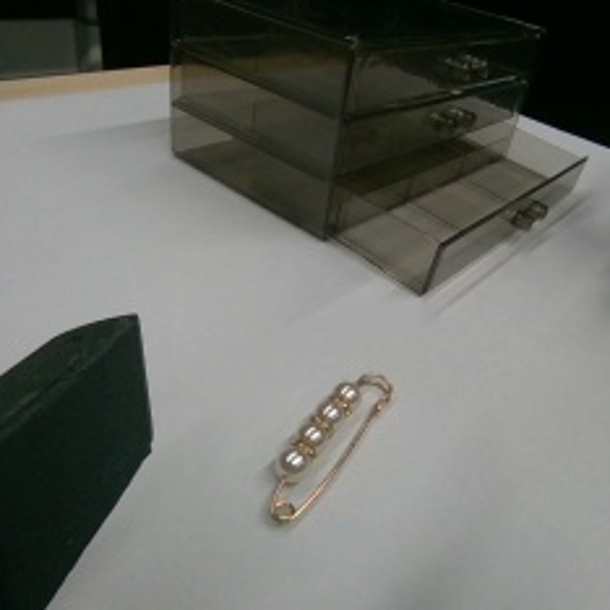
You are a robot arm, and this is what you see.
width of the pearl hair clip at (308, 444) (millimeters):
20
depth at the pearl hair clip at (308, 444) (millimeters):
199
